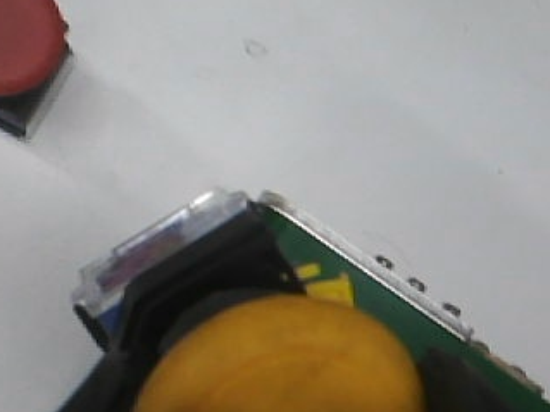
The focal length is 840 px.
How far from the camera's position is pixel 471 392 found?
0.11 meters

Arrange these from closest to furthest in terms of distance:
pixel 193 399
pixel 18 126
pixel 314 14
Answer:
1. pixel 193 399
2. pixel 18 126
3. pixel 314 14

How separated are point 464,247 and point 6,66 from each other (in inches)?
7.71

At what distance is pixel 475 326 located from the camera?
34.7 centimetres

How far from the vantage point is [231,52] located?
1.107 feet

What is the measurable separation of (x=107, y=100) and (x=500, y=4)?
0.17 meters

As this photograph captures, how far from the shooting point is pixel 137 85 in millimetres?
329

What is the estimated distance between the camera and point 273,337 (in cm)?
10.4

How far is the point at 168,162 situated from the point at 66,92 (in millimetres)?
46

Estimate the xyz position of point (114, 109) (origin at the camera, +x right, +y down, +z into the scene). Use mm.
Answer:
(-62, -37, 326)

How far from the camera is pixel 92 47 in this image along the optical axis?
1.072 ft

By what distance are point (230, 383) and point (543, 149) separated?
0.29 m

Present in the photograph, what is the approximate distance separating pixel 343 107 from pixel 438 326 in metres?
0.11

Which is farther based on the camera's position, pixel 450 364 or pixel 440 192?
pixel 440 192

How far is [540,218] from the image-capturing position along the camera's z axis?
358 millimetres

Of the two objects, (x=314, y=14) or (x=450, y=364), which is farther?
(x=314, y=14)

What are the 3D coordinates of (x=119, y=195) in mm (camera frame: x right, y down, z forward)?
(-59, -4, 324)

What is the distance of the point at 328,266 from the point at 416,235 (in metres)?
0.09

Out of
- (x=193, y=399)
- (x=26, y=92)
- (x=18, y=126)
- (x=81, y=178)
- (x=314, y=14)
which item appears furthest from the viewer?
(x=314, y=14)

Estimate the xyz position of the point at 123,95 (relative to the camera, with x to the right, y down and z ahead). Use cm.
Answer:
(-5.9, -4.3, 32.8)

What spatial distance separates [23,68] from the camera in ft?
0.81

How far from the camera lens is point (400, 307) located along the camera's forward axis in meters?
0.27
